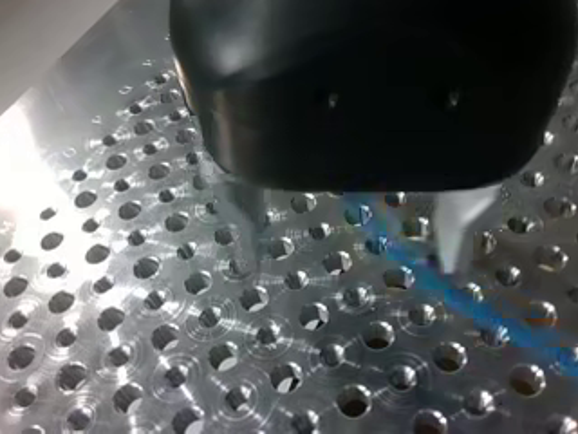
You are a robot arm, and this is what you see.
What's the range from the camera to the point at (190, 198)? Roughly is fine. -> 20 cm
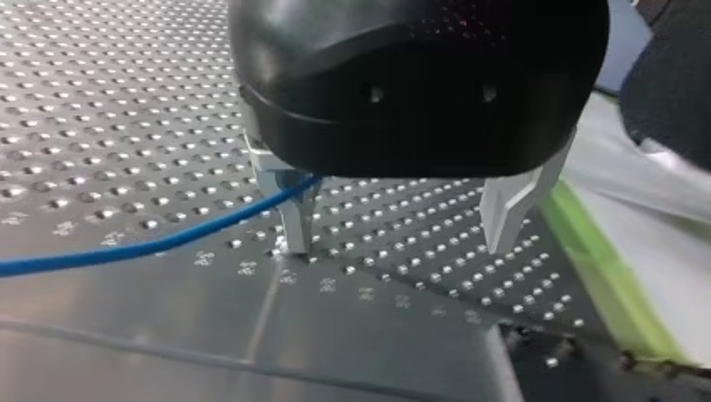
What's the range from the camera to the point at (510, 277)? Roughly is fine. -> 31 cm
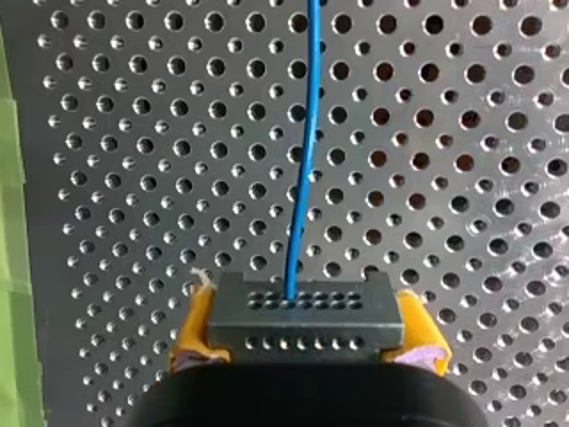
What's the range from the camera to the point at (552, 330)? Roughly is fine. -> 27 cm
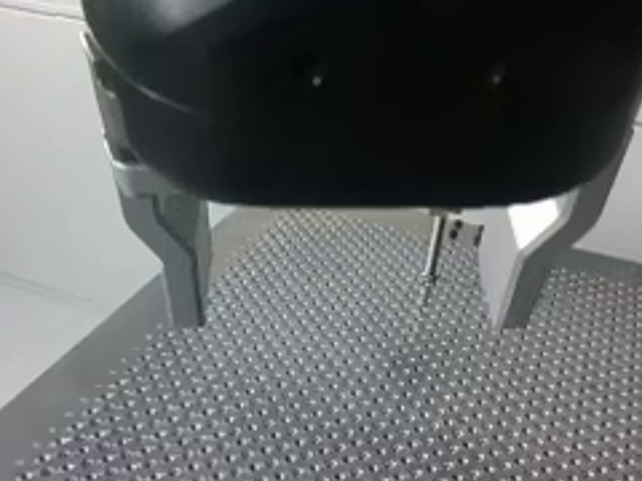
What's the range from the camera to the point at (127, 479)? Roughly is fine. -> 57 cm
